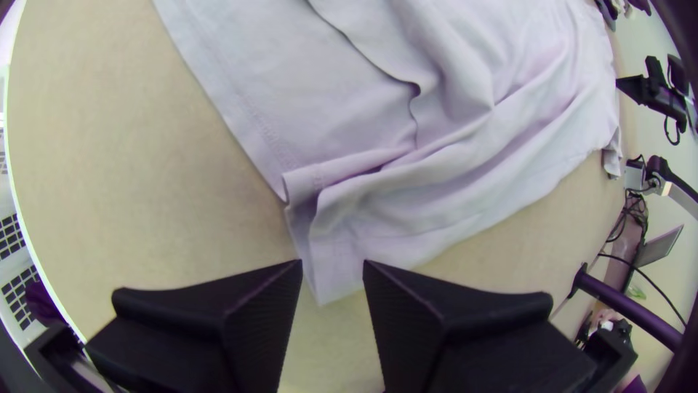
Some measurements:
Relative to the camera, the surface at <304, 67> sits at a depth of 119 mm.
Looking through the camera, the shirt at <436, 189> is about 134 mm away.
From where the picture was taken, the surface at <359, 225> is about 138 mm away.
From where the picture was taken, the surface at <247, 167> is about 126 mm away.
Between the surface at <362, 371> and the surface at <150, 41>, the object deeper in the scene is the surface at <362, 371>.
The surface at <372, 201> has a depth from the camera of 132 mm.
